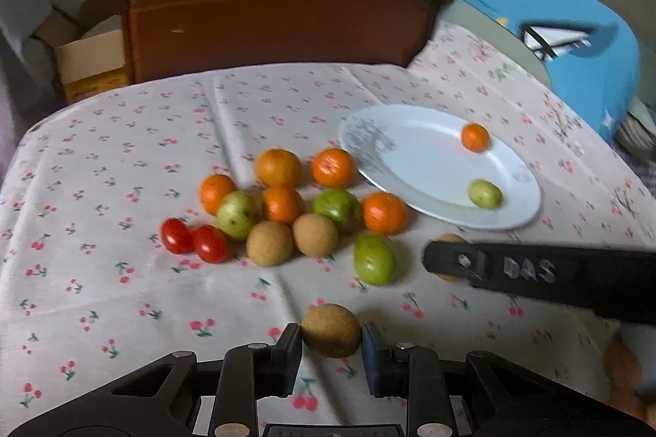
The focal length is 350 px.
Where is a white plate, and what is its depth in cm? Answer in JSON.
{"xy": [409, 150], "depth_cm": 32.9}
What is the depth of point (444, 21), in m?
0.450
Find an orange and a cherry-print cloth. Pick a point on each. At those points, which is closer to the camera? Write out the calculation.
Orange: pixel (384, 211), depth ≈ 23.4 cm
Cherry-print cloth: pixel (80, 298), depth ≈ 17.2 cm
Comparison: 17.2 < 23.4
Closer: cherry-print cloth
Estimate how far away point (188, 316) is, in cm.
18.2
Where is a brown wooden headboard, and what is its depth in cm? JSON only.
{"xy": [221, 10], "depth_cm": 34.5}
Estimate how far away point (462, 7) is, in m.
0.410
